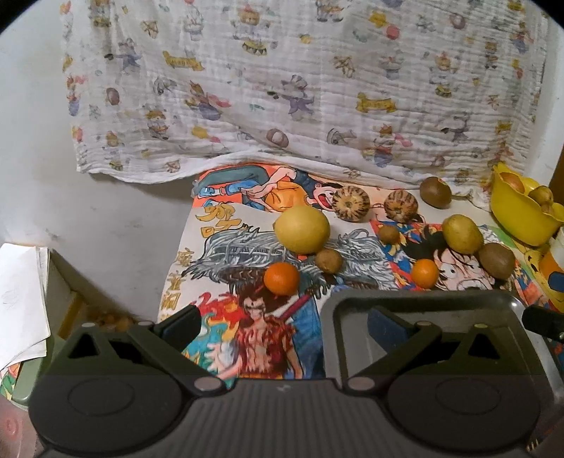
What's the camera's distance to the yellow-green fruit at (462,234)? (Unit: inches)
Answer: 12.1
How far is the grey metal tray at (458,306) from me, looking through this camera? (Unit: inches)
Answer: 9.8
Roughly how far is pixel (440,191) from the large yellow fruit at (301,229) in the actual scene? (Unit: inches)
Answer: 11.9
